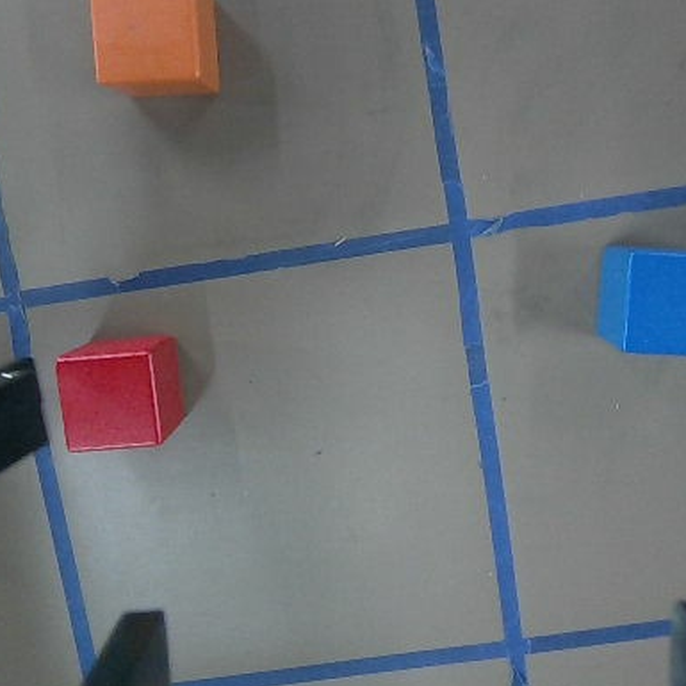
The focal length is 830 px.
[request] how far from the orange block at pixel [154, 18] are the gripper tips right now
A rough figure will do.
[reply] 314 millimeters
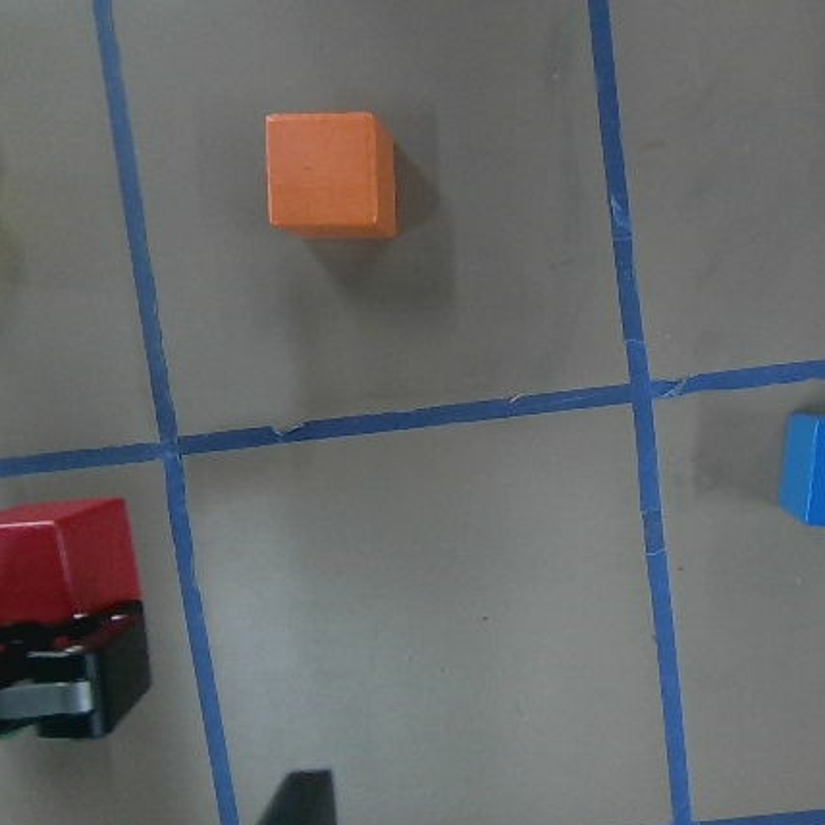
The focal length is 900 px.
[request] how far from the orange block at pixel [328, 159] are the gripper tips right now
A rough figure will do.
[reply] 323 millimeters
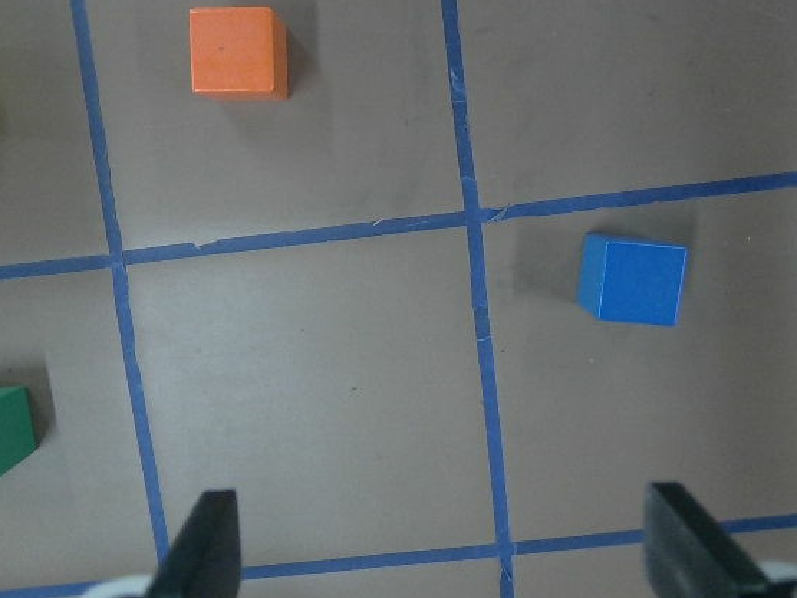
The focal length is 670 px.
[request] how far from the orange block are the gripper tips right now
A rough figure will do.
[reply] 312 millimeters
